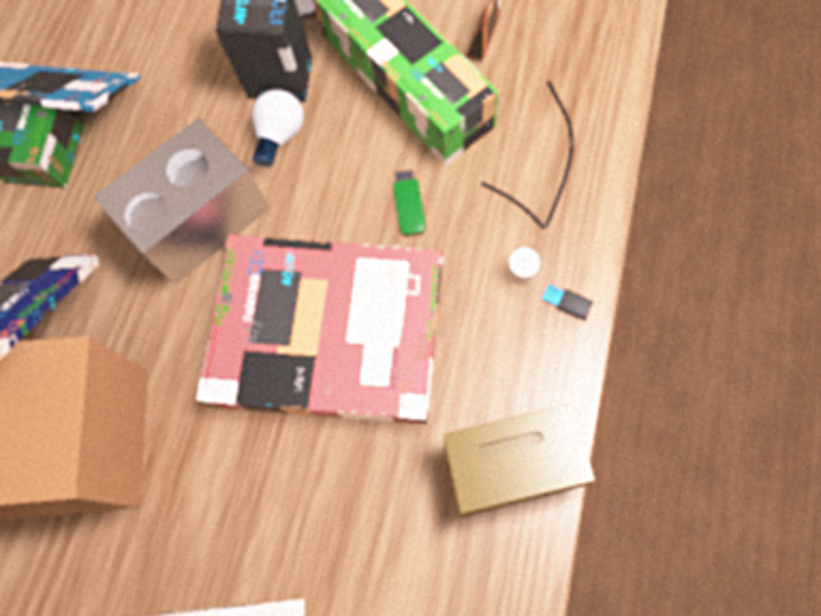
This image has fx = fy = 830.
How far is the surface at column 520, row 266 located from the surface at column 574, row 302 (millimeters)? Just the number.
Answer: 46
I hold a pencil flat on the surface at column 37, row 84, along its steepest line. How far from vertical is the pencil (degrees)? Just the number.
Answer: 48
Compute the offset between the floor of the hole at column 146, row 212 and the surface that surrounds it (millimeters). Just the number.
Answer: 6
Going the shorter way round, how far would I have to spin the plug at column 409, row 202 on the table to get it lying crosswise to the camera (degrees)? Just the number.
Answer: 81
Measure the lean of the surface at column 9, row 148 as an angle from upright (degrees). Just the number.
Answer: 90
